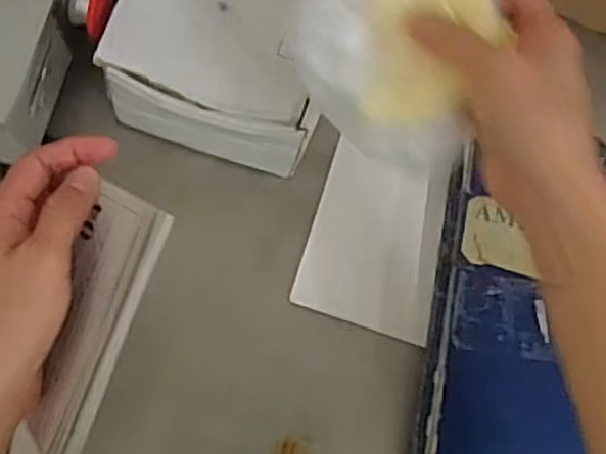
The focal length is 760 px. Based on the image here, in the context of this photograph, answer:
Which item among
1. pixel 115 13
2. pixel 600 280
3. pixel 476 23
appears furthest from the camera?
pixel 115 13

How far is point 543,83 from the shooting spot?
0.334 meters

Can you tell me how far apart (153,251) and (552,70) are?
19.1 centimetres

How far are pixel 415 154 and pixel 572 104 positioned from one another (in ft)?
0.663

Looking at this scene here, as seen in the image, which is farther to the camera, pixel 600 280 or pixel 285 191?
pixel 285 191

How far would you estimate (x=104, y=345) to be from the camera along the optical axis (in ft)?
1.033

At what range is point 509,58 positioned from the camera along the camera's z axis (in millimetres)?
334

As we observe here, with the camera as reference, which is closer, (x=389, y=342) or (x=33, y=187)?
(x=33, y=187)

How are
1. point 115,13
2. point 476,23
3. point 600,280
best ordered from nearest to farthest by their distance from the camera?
point 600,280 → point 476,23 → point 115,13

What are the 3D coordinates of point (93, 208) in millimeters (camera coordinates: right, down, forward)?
(-96, -9, 342)

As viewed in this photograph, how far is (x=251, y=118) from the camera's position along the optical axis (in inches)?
18.23

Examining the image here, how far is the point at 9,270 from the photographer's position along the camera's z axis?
0.305 meters

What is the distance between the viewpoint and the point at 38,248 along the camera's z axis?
12.23 inches

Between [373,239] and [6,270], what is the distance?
0.921 ft

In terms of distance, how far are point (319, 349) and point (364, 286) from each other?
0.055 meters

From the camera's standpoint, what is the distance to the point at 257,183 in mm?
538

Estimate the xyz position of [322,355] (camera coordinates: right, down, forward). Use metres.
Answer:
(0.012, 0.086, 0.535)

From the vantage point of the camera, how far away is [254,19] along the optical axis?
471mm

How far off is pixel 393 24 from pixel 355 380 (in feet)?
0.814

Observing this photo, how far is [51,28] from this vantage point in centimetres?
44.3

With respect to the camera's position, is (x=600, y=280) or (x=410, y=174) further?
(x=410, y=174)

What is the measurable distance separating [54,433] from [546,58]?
0.870ft

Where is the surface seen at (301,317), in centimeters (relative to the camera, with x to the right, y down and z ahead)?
(-0.2, 6.1, 53.6)
